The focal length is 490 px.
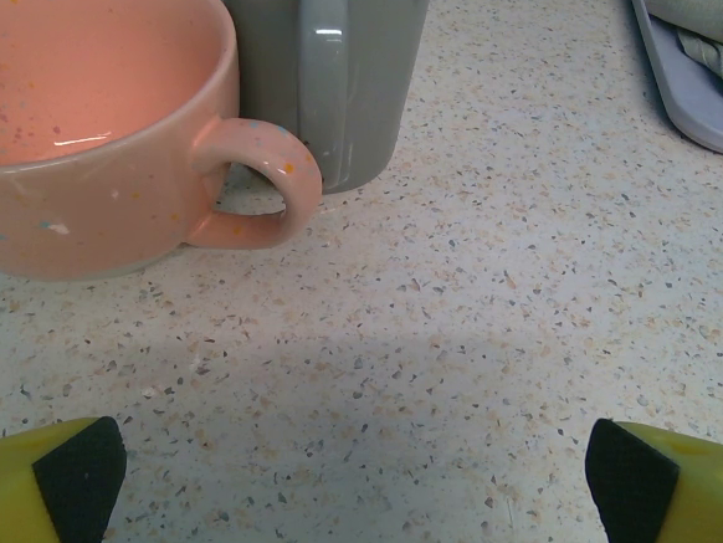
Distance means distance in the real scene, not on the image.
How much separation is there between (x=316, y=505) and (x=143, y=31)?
17.3cm

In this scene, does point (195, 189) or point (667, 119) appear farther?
point (667, 119)

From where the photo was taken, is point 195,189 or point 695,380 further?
point 695,380

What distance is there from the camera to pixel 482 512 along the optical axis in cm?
14.8

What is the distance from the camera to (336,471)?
5.89 inches

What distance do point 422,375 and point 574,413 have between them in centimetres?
5.4

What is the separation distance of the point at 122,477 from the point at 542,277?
0.17 m

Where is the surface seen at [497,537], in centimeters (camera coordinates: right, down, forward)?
(4.0, 7.9, 14.4)

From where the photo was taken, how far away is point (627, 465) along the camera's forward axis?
3.32 inches

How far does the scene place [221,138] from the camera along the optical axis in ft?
0.42

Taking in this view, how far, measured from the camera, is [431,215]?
8.61 inches

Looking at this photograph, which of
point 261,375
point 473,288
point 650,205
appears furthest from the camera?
point 650,205

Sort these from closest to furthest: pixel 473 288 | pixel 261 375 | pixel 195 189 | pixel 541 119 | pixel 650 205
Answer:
1. pixel 195 189
2. pixel 261 375
3. pixel 473 288
4. pixel 650 205
5. pixel 541 119

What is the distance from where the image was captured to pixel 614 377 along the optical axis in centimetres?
18.1

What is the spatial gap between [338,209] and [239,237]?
58 mm

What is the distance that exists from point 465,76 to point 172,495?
0.26 metres

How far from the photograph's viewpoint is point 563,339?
18.8 centimetres

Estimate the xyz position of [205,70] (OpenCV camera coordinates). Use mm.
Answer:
(-54, -69, 164)

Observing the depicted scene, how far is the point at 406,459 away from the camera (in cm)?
15.5

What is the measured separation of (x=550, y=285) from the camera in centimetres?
20.3

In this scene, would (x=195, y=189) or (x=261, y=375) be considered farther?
(x=261, y=375)

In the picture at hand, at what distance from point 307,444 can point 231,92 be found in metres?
0.11

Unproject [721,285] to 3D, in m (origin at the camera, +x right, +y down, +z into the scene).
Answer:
(0.157, 0.006, 0.214)
